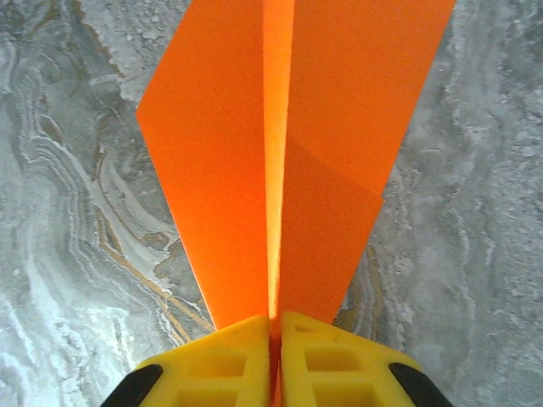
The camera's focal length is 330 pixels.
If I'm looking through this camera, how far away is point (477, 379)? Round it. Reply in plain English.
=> 4 inches, roughly.
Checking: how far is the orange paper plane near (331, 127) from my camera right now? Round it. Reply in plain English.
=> 4 inches.
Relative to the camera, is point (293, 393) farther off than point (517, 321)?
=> nope
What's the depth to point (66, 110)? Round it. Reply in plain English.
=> 5 inches or so.
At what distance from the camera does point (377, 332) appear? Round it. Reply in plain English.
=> Around 4 inches.
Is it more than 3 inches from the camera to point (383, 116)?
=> yep
